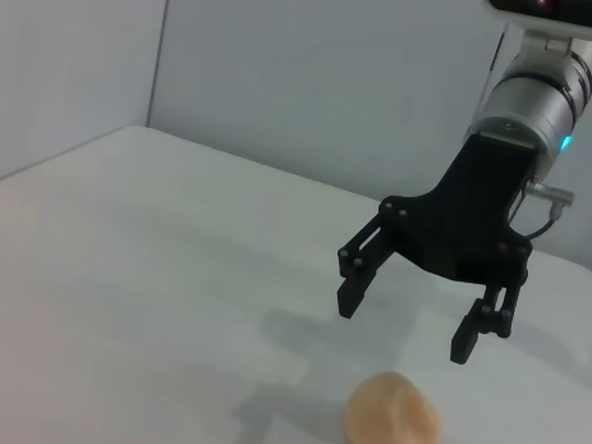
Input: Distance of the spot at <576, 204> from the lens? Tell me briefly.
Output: 91.1cm from the camera.
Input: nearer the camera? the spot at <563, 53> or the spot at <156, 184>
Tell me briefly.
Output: The spot at <563, 53> sits closer.
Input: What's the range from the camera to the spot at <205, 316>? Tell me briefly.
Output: Its depth is about 59.6cm.
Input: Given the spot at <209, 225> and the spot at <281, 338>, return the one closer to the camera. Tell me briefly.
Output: Closer: the spot at <281, 338>
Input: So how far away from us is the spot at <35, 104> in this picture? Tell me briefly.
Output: The camera is 74.1cm from the spot at <35, 104>.
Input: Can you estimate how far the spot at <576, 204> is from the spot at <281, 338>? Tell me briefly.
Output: Somewhere around 47.5cm.
